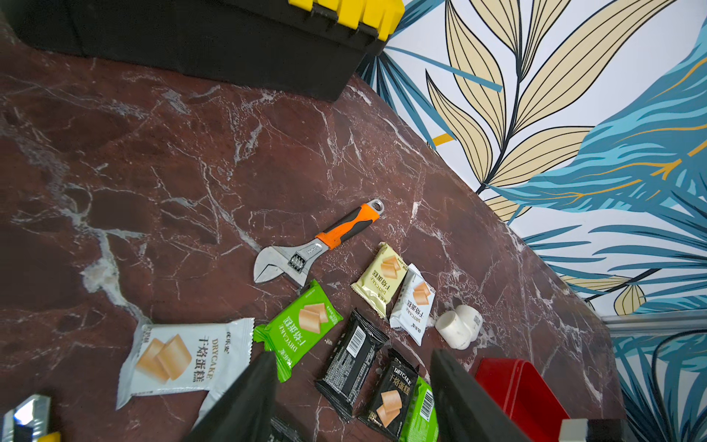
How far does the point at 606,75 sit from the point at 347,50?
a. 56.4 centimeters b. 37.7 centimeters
b.
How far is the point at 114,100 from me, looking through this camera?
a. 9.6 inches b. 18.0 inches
a.
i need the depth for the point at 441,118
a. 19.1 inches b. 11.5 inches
a.
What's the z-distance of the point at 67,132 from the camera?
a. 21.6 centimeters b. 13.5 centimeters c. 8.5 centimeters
a.
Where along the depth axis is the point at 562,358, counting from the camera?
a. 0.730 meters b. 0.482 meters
b.
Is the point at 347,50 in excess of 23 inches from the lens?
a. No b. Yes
a.
